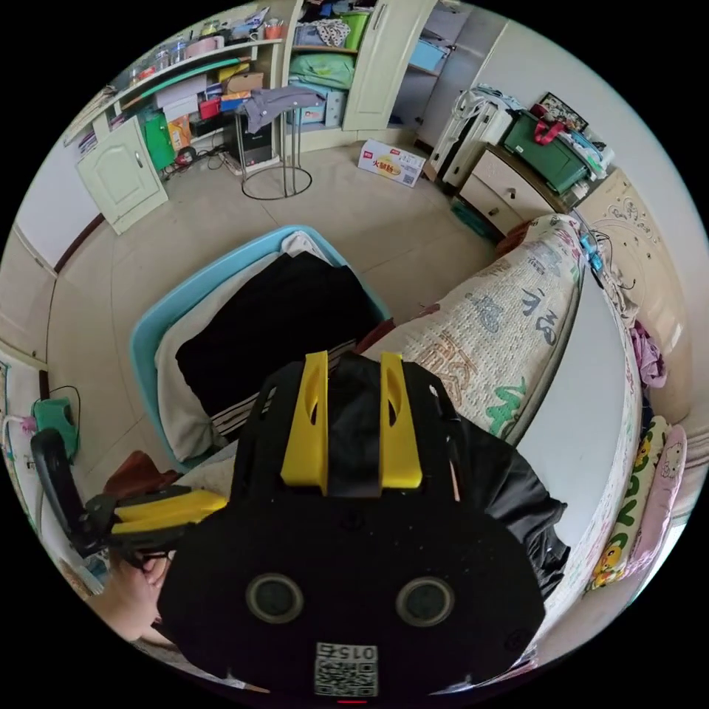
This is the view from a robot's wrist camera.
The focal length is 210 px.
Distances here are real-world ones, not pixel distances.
**Question:** How far does the spot at pixel (476,218) sit from the spot at pixel (333,181)?
**Answer:** 92.0 cm

**Question:** How far off is the spot at pixel (342,189) from whoever took this picture?
**Answer:** 92.4 cm

**Question:** Looking at this photo, is the spot at pixel (434,187) or the spot at pixel (333,181) farther from where the picture was taken?
**Answer:** the spot at pixel (434,187)

**Question:** Not the pixel distance, the real one: how far is the spot at pixel (337,214) from the spot at pixel (216,223)?
**Answer:** 58.0 cm

**Question:** What's the depth of the spot at pixel (476,218) in this frame?
**Answer:** 101.2 cm

**Question:** Please compute the straight-line distance between the spot at pixel (342,189) and the spot at pixel (403,186).
**Answer:** 44.0 cm

